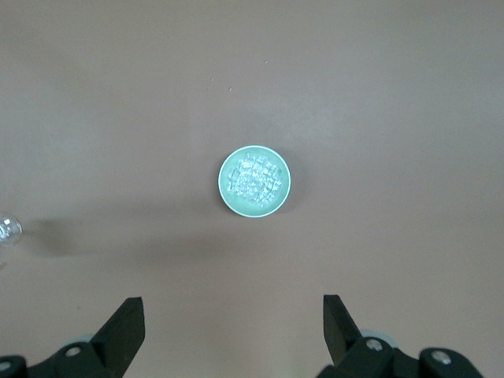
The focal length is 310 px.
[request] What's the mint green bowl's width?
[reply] I'd say 136 mm.
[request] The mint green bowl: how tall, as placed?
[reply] It's 37 mm tall.
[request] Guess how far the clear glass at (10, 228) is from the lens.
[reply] That's 623 mm.
